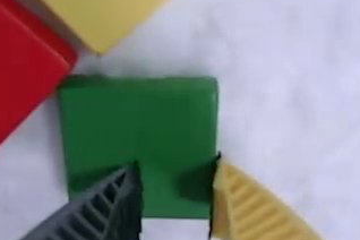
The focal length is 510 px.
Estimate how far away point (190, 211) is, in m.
0.12
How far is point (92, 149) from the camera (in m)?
0.12
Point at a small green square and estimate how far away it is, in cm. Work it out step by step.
Pixel: (138, 127)
Edge pixels: (63, 145), (216, 148)
Apparent span = √((216 − 63)² + (148 − 145)²) = 153 px
Physical span ≈ 3.6 cm
Distance = focal length × physical span ÷ apparent span = 510 × 3.6 ÷ 153 = 12.0 cm
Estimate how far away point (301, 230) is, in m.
0.10
